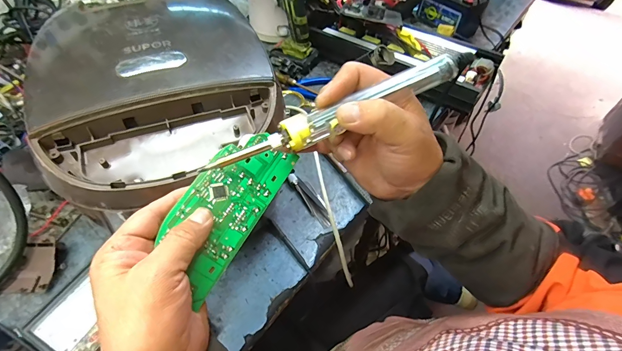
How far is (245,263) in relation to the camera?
17.64 inches

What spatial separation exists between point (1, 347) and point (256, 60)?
1.454 feet

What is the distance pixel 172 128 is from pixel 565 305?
39.3cm

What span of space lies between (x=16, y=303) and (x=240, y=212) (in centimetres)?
37.0

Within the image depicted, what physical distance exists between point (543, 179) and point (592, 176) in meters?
0.264

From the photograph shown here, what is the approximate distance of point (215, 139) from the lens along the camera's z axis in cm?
30.9

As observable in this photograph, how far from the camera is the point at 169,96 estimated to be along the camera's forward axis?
0.296 meters

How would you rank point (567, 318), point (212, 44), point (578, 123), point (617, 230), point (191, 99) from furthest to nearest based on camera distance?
point (578, 123) > point (617, 230) > point (212, 44) > point (191, 99) > point (567, 318)

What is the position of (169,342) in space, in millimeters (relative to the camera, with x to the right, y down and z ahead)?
(-89, 105, 199)

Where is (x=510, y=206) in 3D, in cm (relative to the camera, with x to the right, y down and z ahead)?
(19.5, 3.0, 31.2)

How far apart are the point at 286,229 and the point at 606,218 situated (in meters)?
1.746

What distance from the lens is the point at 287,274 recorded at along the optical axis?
437mm

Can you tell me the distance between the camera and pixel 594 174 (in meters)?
1.690

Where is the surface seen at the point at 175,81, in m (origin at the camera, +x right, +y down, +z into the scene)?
(-0.130, -0.089, 0.300)

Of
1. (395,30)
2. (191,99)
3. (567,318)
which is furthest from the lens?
(395,30)

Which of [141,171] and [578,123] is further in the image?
[578,123]

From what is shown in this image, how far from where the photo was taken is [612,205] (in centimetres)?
153.1

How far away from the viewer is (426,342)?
10.25 inches

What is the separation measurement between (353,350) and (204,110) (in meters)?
0.324

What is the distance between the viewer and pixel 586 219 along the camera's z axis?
1515 millimetres

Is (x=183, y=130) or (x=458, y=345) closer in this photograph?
(x=458, y=345)

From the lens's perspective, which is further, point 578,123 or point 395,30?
point 578,123

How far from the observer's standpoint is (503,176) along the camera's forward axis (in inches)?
65.73
